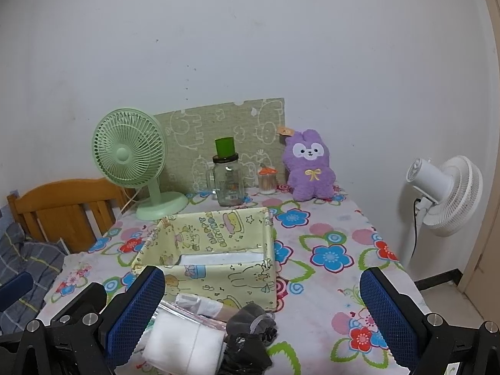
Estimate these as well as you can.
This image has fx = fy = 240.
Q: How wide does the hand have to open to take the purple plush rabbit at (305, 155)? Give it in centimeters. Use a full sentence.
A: The purple plush rabbit at (305, 155) is approximately 12.0 centimeters in width.
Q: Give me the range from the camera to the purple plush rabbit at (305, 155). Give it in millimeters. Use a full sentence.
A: Looking through the camera, the purple plush rabbit at (305, 155) is about 650 millimeters away.
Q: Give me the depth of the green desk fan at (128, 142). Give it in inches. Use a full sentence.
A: From the viewpoint of this photo, the green desk fan at (128, 142) is 19.5 inches away.
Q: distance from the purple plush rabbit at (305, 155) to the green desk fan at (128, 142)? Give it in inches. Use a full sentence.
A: A string stretched from the purple plush rabbit at (305, 155) to the green desk fan at (128, 142) would measure 18.6 inches.
